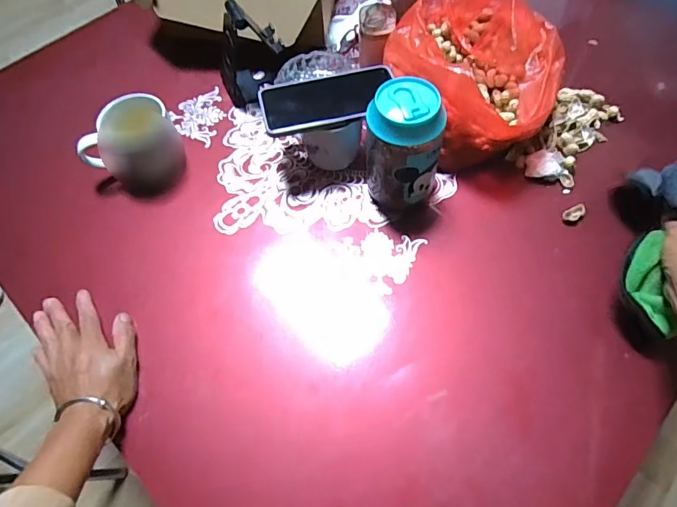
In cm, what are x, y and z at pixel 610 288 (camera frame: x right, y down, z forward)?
(29.9, 3.9, 48.8)

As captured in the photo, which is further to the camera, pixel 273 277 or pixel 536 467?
pixel 273 277

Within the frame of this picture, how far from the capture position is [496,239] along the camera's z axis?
20.82 inches

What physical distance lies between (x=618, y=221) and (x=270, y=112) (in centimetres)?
42.7

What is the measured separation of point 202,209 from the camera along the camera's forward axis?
57.3 cm

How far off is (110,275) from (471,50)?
21.35 inches

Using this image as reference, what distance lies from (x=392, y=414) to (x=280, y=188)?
0.30 m

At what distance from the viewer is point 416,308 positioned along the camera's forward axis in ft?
1.64

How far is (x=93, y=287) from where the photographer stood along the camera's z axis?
0.53 meters

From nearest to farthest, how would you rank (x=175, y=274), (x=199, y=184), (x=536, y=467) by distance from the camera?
(x=536, y=467) < (x=175, y=274) < (x=199, y=184)

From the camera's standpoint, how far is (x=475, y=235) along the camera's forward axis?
533mm

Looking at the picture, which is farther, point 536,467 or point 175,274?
point 175,274

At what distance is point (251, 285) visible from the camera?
0.51 m

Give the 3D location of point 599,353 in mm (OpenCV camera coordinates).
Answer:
(270, 103, 461)

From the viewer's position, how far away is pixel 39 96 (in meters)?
0.69

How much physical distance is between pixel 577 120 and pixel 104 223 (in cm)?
63.1

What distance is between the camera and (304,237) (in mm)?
540

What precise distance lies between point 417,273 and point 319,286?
11.3 centimetres

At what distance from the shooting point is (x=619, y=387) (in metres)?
0.44

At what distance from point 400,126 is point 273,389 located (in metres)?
0.29

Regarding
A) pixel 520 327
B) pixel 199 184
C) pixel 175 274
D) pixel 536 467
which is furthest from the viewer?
pixel 199 184

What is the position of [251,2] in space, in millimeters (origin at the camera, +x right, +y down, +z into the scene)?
(-123, -356, 629)

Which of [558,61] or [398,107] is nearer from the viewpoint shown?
[398,107]
